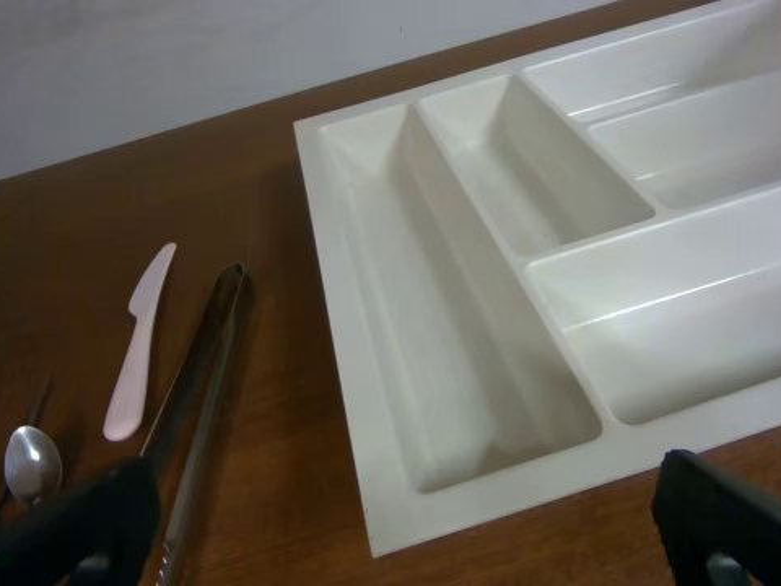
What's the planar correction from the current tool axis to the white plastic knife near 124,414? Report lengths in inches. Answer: 6.3 inches left / 4.6 inches down.
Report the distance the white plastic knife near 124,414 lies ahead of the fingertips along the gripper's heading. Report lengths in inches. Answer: 6.4 inches.
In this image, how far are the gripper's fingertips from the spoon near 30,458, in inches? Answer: 10.0 inches.
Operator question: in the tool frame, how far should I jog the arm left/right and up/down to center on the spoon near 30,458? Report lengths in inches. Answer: 7.4 inches left / 4.5 inches down.
